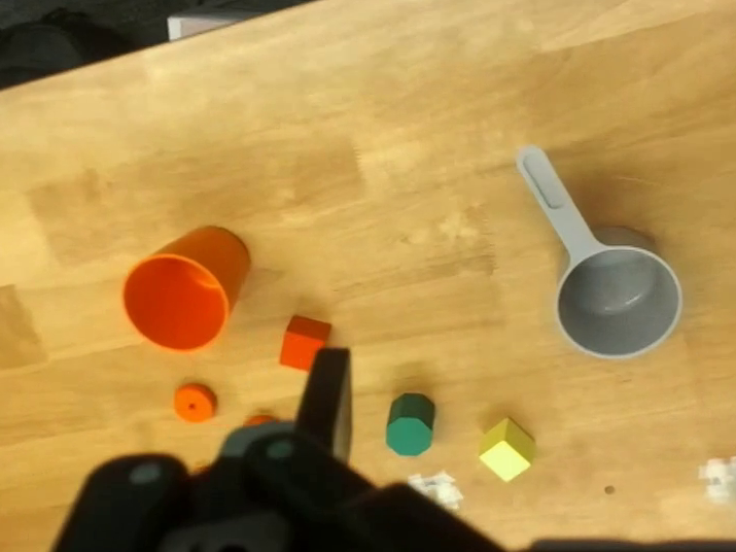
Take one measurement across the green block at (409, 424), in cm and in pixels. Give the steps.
Real size ≈ 5.1 cm
Opposite edges: (407, 456), (413, 393)
Size in pixels = sqrt((413 - 407)^2 + (456 - 393)^2) = 63 px
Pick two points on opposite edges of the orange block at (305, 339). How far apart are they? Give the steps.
Real size ≈ 4.0 cm
Opposite edges: (297, 367), (311, 319)
Size in pixels = sqrt((311 - 297)^2 + (367 - 319)^2) = 50 px
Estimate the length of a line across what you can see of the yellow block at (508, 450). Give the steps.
Real size ≈ 4.3 cm
Opposite edges: (488, 432), (527, 468)
Size in pixels = sqrt((527 - 488)^2 + (468 - 432)^2) = 53 px
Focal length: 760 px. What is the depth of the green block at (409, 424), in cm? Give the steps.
Distance = focal length * real size / size in pixels = 760 * 5.1 / 63 = 61.5 cm
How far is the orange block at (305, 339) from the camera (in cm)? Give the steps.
Distance = focal length * real size / size in pixels = 760 * 4.0 / 50 = 60.8 cm
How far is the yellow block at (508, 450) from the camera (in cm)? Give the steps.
Distance = focal length * real size / size in pixels = 760 * 4.3 / 53 = 61.7 cm
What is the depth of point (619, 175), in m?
0.542
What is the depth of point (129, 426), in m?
0.690
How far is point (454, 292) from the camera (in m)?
0.595
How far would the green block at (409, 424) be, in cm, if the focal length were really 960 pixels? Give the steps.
Distance = focal length * real size / size in pixels = 960 * 5.1 / 63 = 77.7 cm
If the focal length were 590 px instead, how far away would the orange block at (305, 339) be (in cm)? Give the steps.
Distance = focal length * real size / size in pixels = 590 * 4.0 / 50 = 47.2 cm
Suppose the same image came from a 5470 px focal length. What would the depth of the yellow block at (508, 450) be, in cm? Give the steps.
Distance = focal length * real size / size in pixels = 5470 * 4.3 / 53 = 443.8 cm
